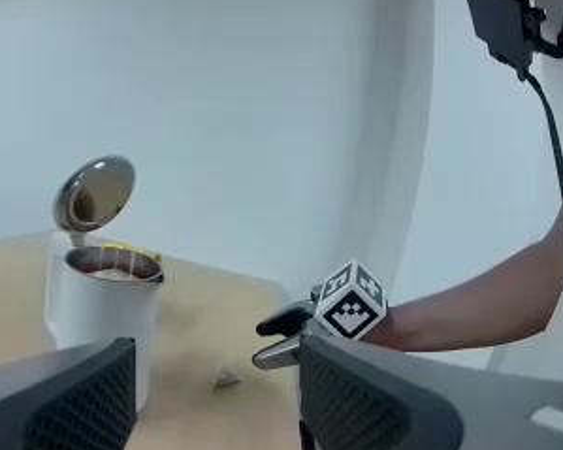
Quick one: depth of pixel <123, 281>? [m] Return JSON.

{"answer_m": 0.288}

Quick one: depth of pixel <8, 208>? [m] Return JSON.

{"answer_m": 1.087}

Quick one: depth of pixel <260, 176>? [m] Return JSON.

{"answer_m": 1.130}

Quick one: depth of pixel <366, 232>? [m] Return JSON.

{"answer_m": 1.183}

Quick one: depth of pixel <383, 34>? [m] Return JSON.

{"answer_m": 1.081}

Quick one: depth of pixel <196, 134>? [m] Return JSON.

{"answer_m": 1.093}

